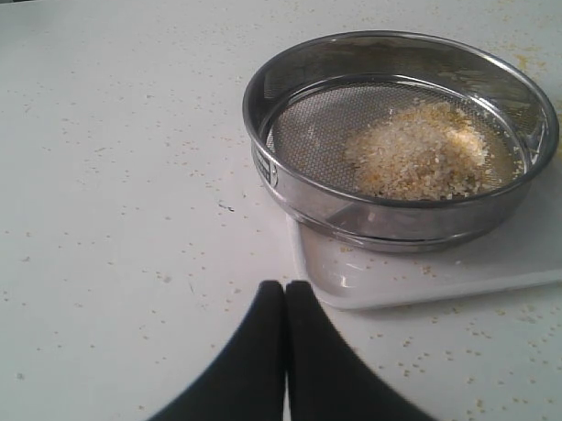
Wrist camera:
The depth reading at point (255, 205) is 32.5 centimeters.
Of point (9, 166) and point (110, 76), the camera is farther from point (110, 76).
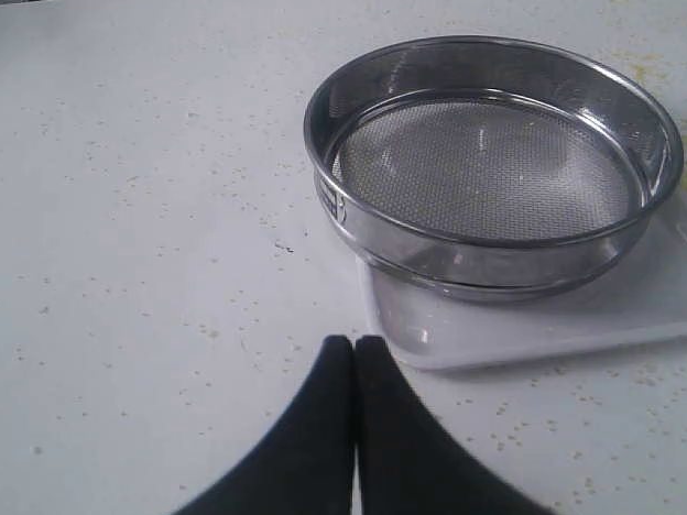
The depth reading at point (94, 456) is 24.8 centimeters.
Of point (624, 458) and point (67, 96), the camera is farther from point (67, 96).
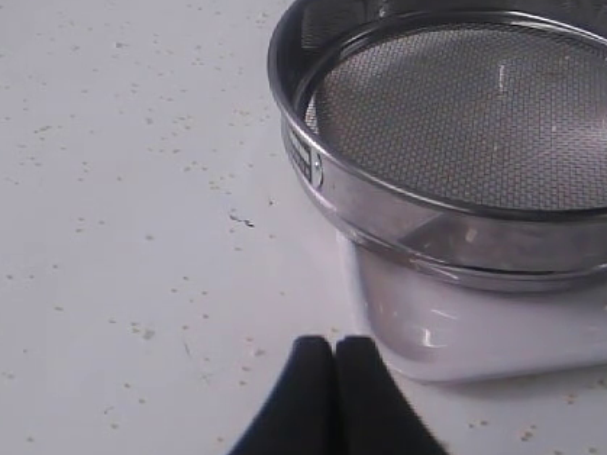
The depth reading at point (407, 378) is 26.7 centimeters.
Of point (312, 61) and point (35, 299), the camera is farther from point (312, 61).
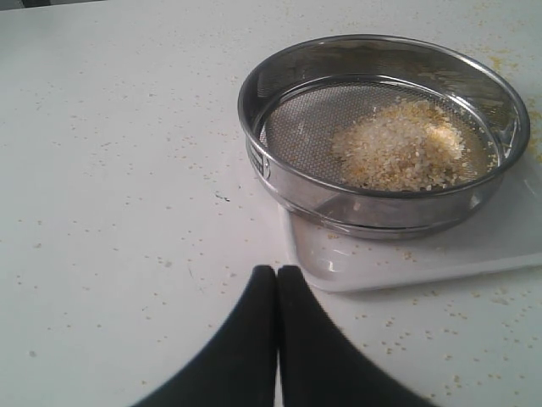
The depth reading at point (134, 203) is 32.8 centimeters.
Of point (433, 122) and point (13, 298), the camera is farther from point (433, 122).
